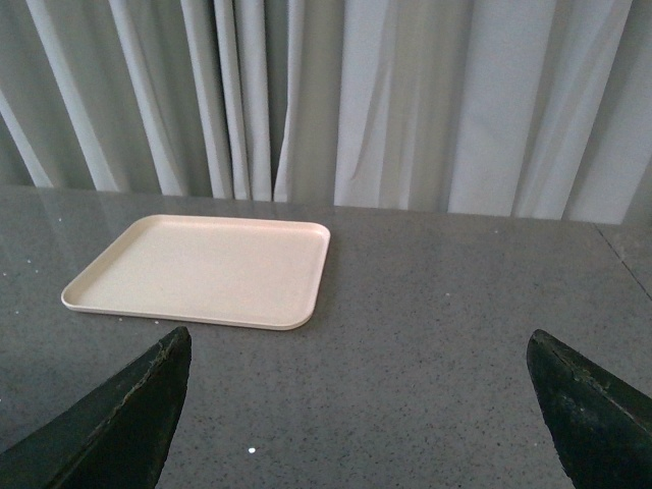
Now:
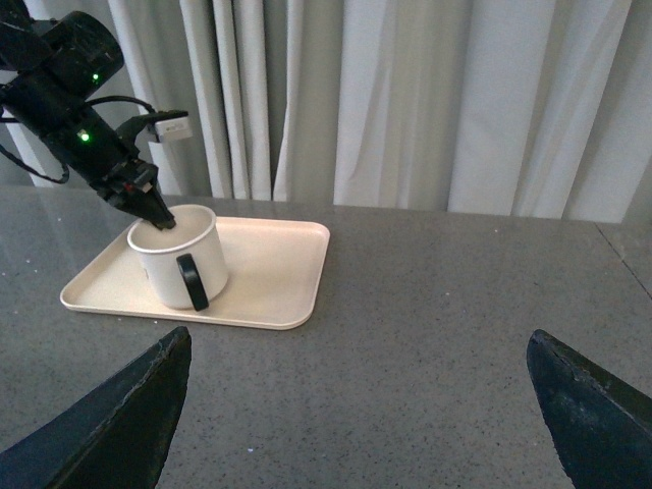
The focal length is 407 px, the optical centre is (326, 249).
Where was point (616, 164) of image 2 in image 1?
[616, 165]
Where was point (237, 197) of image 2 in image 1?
[238, 197]
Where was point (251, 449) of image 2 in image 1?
[252, 449]
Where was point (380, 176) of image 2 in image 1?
[380, 177]
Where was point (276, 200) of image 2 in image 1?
[277, 200]
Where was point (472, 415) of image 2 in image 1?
[472, 415]
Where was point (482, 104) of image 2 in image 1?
[482, 105]
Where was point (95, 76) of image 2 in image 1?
moved
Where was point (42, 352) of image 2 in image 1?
[43, 353]
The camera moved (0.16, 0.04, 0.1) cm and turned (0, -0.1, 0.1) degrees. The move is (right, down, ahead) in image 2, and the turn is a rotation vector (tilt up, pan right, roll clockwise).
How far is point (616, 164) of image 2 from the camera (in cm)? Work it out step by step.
In image 1: (616, 165)
Lens distortion: small
Without the rotation = (616, 165) rotated by (0, 0.1, -0.1) degrees = (617, 164)
Disparity in x = 617 − 616 = 1 px, too small to triangulate
Depth by eye ≈ 58.1 cm
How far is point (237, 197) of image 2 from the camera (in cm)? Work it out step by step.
In image 1: (238, 197)
Lens distortion: small
Without the rotation = (238, 197) rotated by (0, 0.1, -0.1) degrees = (239, 197)
Disparity in x = 239 − 237 = 2 px, too small to triangulate
Depth by eye ≈ 73.7 cm
